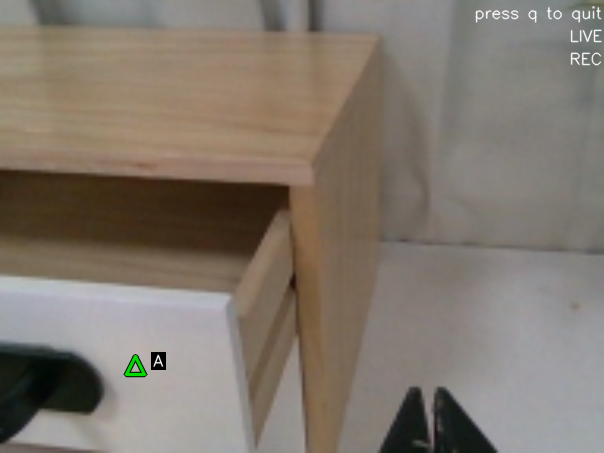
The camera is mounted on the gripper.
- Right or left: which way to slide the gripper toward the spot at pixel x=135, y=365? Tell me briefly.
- I'm going with left.
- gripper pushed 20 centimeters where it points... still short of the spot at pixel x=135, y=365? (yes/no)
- No.
